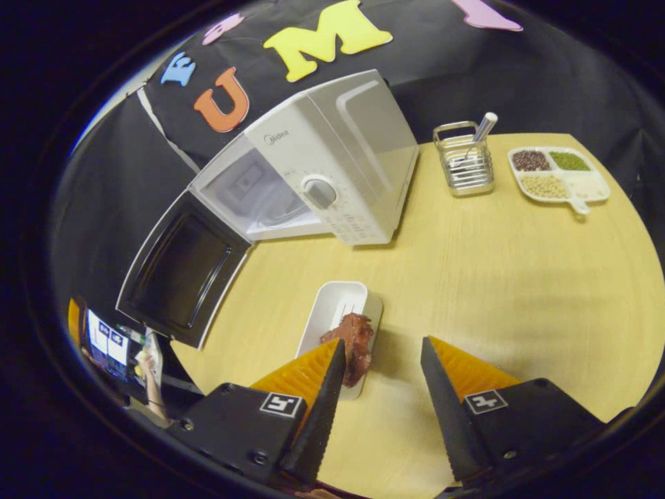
the small white rectangular tray at (x=336, y=315) depth: 10.3 inches
camera range to the white microwave oven at (x=336, y=165): 8.2 inches
the spot at (x=343, y=303)/the light wood table at (x=517, y=277) farther from lens: the spot at (x=343, y=303)
the spot at (x=391, y=212) camera range: 11.1 inches
the spot at (x=558, y=226) range from camera: 6.3 inches
